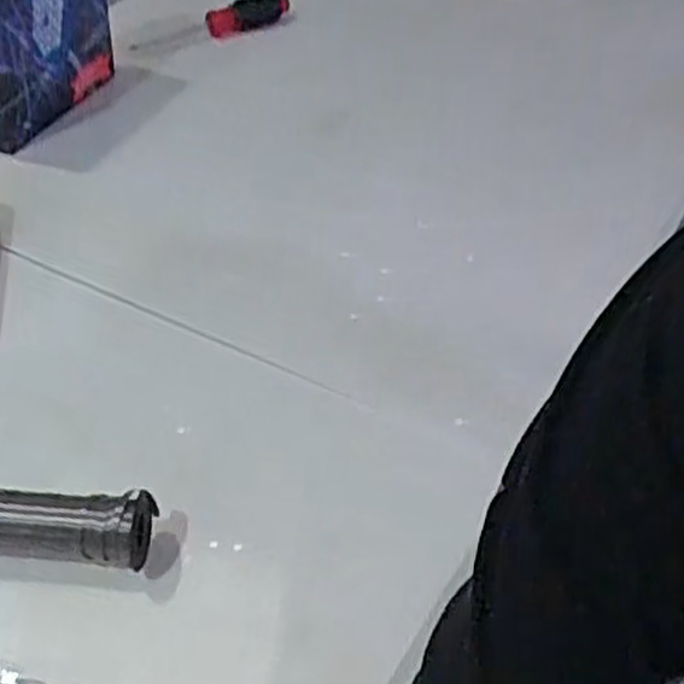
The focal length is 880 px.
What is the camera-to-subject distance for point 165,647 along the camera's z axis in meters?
0.484

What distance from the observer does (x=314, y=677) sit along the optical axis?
1.559 feet

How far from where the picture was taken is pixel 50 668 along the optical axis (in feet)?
1.534

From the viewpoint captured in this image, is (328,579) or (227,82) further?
(227,82)

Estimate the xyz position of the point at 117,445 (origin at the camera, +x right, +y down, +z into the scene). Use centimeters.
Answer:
(-15.4, 7.1, 59.2)

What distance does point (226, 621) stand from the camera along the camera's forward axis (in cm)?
49.6

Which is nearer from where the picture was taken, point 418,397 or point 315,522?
point 315,522

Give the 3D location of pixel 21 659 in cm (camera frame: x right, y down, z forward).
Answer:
(-18.3, 18.1, 47.1)

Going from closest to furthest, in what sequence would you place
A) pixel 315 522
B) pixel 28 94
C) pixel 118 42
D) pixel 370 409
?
pixel 315 522, pixel 370 409, pixel 28 94, pixel 118 42

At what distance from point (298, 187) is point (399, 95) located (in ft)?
0.572

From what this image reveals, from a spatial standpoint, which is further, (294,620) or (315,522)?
(315,522)

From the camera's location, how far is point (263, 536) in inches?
21.56

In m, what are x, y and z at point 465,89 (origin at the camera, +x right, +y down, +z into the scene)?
(0.149, -0.309, 1.172)

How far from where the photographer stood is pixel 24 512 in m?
0.504

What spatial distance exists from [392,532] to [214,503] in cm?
11.6

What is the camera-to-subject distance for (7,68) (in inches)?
32.84

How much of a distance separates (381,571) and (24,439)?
0.260 metres

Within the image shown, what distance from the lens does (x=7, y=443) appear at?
1.908 ft

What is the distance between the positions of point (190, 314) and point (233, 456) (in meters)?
0.151

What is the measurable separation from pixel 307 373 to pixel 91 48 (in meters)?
0.491

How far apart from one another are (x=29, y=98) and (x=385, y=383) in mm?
491

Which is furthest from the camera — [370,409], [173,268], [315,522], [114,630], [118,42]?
[118,42]

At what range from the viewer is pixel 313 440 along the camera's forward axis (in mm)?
612
